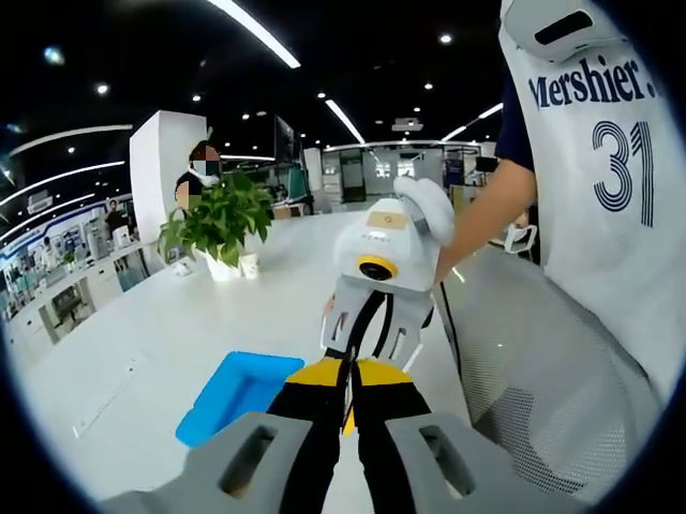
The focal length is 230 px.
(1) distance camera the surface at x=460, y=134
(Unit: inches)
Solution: 180.3 inches
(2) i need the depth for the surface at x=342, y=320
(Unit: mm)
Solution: 183 millimetres
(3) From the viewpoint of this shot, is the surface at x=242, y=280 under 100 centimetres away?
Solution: yes
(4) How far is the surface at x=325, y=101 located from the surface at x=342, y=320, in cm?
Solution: 443.7 centimetres
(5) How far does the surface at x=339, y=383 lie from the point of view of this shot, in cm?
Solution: 8.7 centimetres
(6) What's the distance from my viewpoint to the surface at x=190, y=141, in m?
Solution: 2.539 metres
